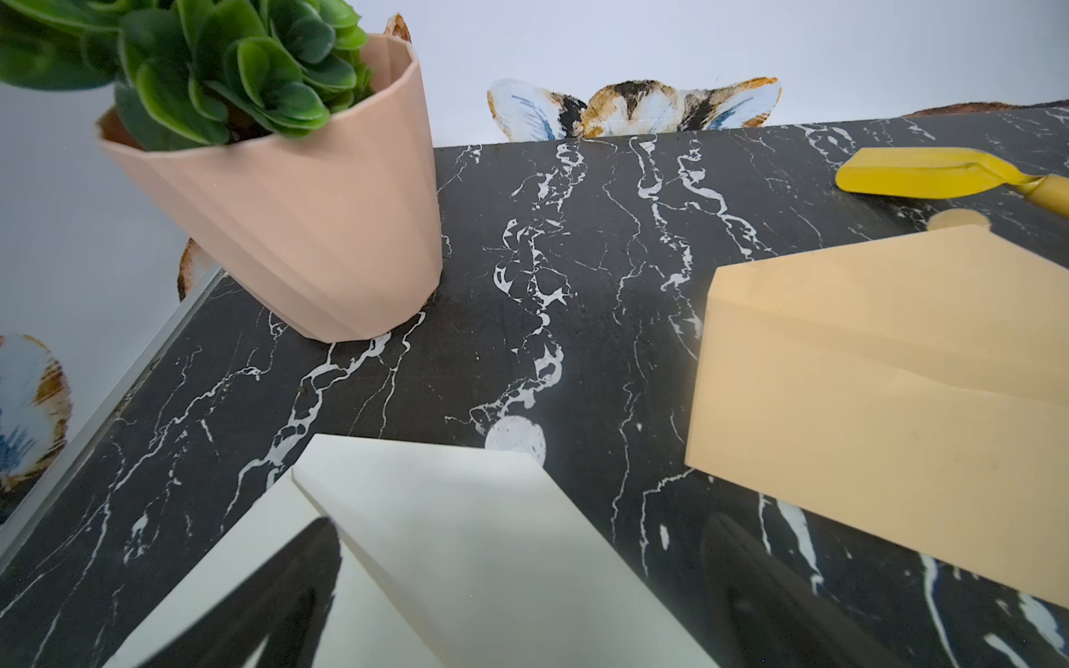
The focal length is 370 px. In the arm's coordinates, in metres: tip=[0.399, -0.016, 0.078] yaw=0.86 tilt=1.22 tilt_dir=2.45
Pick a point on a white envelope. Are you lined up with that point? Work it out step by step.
White envelope: pixel (480, 576)
Spot straight below the gripper: (533, 591)
Offset right in the image ≈ -0.022 m
Offset up in the image ≈ 0.005 m
Image right, in the arm's axes = (cos(yaw), sin(yaw)) = (cos(0.86), sin(0.86)) = (0.652, 0.758)
Image up, in the arm's axes = (-sin(yaw), cos(yaw)) = (-0.758, 0.652)
Move = offset right × image right + offset up × image up = -0.022 × (0.652, 0.758) + 0.005 × (-0.758, 0.652) = (-0.018, -0.013) m
Target = tip + move = (0.399, -0.016) + (-0.018, -0.013) = (0.381, -0.029) m
Distance to move = √((-0.018)² + (-0.013)²) = 0.022 m
Lined up (within 0.02 m)? 0.022 ≥ 0.02, so no
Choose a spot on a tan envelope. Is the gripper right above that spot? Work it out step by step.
Tan envelope: pixel (881, 393)
Spot straight below the gripper: (533, 591)
Offset right in the image ≈ 0.173 m
Offset up in the image ≈ 0.074 m
Image right, in the arm's axes = (cos(yaw), sin(yaw)) = (cos(0.86), sin(0.86)) = (0.652, 0.758)
Image up, in the arm's axes = (-sin(yaw), cos(yaw)) = (-0.758, 0.652)
Move = offset right × image right + offset up × image up = 0.173 × (0.652, 0.758) + 0.074 × (-0.758, 0.652) = (0.057, 0.179) m
Target = tip + move = (0.399, -0.016) + (0.057, 0.179) = (0.456, 0.163) m
Distance to move = √(0.057² + 0.179²) = 0.188 m
Lined up (within 0.02 m)? 0.188 ≥ 0.02, so no
